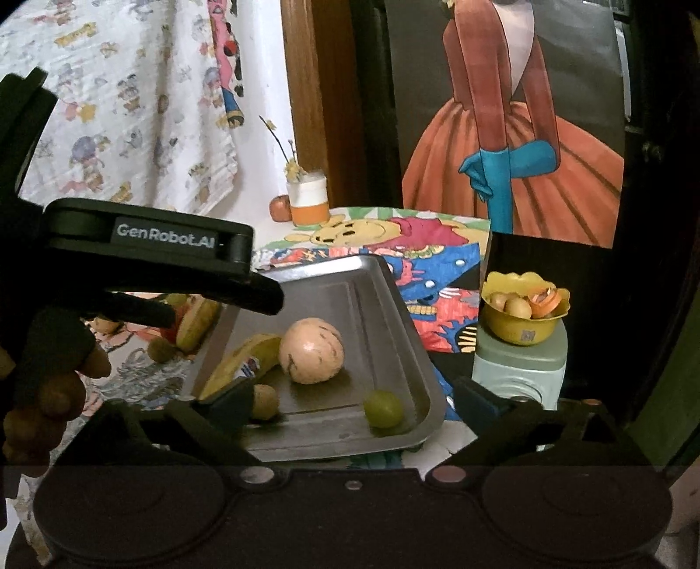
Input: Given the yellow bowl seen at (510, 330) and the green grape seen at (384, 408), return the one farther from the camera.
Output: The yellow bowl.
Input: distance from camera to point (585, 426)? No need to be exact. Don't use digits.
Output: Six centimetres.
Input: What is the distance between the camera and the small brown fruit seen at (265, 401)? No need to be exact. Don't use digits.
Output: Twenty-two centimetres.
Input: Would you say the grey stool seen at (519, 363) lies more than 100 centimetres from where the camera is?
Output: No.
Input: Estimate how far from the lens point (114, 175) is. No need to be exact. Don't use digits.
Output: Thirty-six centimetres.
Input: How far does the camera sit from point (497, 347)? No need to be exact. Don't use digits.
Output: Sixty-seven centimetres.
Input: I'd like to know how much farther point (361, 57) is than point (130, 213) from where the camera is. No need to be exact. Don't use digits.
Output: Sixty-one centimetres.
